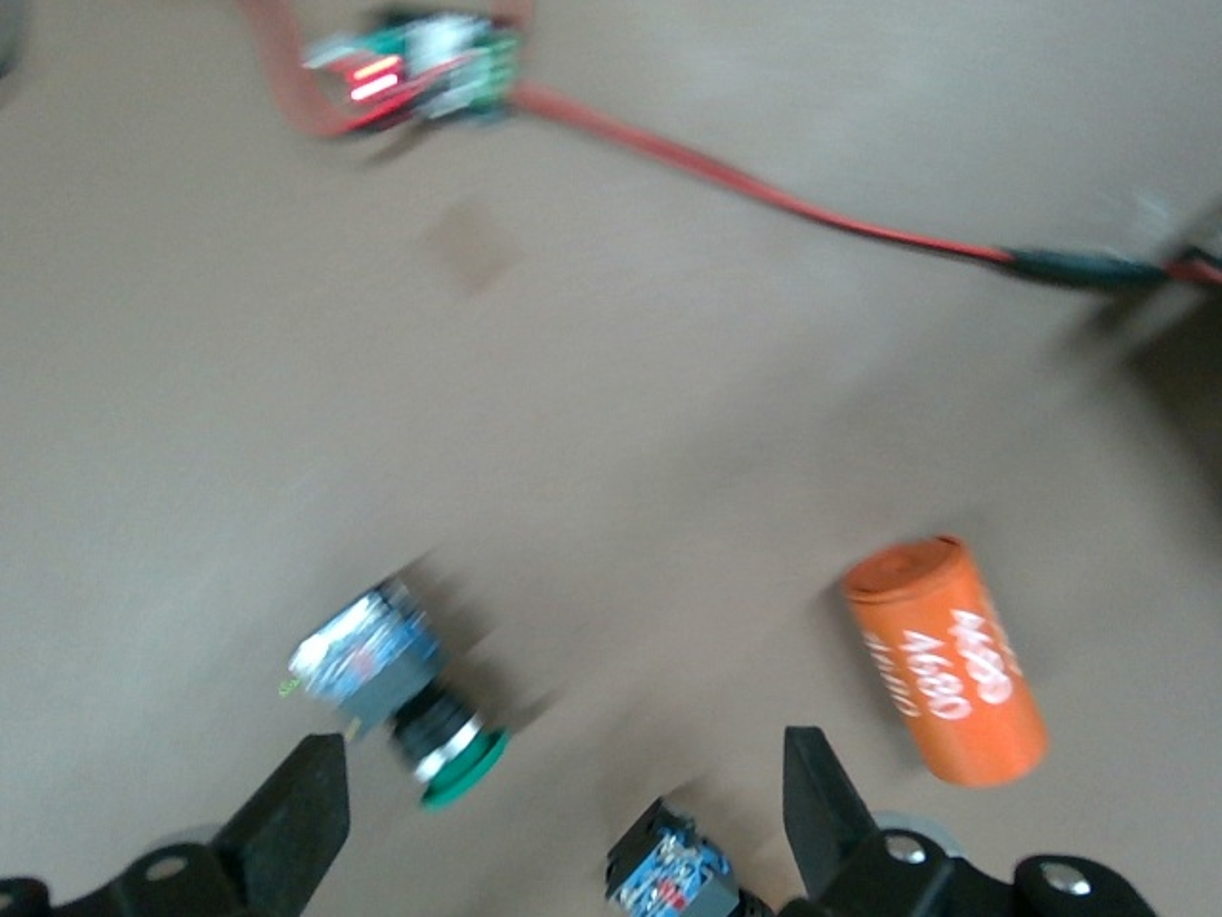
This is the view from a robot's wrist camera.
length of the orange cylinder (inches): 3.5
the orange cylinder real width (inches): 1.8
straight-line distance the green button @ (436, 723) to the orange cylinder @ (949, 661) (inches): 7.1
